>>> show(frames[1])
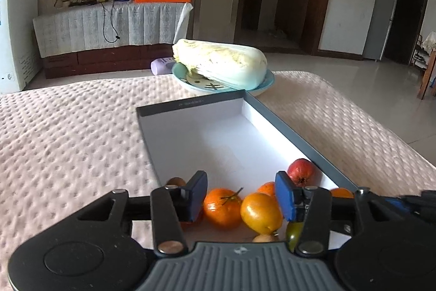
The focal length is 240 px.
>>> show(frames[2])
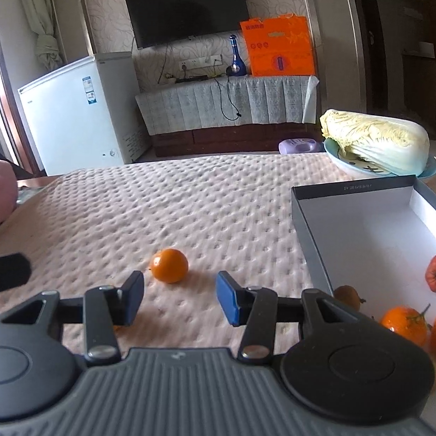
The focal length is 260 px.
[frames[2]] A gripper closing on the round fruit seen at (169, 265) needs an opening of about 1.4 inches.
